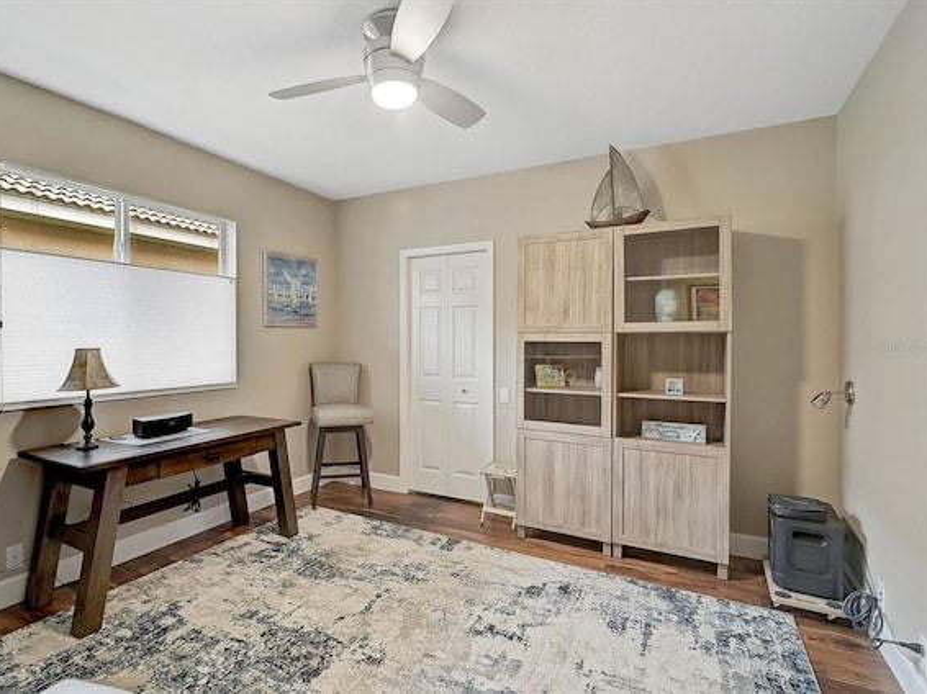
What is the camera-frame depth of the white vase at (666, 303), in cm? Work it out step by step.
Edge pixels: (666, 287), (666, 322)
Actual span across the line of sight: about 22.1 cm
Span in pixels = 322 - 287 = 35 px
Focal length: about 510 px
Depth = focal length * actual span / span in pixels = 510 * 22.1 / 35 = 322.0 cm
